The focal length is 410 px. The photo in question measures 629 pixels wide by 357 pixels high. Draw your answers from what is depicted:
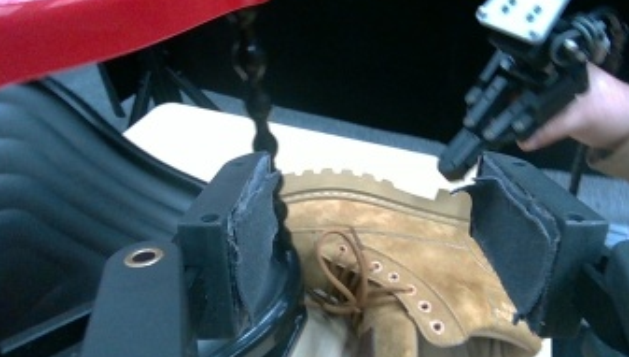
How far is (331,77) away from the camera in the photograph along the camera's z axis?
1496 millimetres

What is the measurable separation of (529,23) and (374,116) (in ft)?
4.195

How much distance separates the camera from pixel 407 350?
0.861 feet

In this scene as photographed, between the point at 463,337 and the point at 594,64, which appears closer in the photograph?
the point at 463,337

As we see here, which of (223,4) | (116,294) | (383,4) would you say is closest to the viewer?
(116,294)

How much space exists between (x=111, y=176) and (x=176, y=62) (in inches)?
56.90

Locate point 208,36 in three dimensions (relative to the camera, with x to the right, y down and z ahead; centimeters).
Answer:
(-37.6, -50.5, 148.7)

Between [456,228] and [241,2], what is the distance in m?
0.264

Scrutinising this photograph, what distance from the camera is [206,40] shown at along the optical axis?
58.99 inches

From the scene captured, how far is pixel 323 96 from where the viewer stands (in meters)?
1.565

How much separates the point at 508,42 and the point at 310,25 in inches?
47.66

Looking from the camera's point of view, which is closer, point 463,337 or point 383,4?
point 463,337

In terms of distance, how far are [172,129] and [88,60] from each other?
521mm

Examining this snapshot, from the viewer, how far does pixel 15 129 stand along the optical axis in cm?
28.4

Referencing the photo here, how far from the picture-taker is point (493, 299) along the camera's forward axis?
28.3cm

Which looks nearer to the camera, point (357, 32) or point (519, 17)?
point (519, 17)

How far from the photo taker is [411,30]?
125.8 cm

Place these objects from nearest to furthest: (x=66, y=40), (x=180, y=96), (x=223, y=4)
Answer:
1. (x=66, y=40)
2. (x=223, y=4)
3. (x=180, y=96)

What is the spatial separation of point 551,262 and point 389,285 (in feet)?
0.772

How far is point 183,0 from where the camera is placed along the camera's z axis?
0.416ft

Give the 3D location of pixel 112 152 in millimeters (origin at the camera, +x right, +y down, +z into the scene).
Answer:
(-145, -19, 304)

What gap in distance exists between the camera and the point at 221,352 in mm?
245

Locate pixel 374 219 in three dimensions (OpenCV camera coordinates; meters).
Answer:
(0.051, 0.035, 0.338)
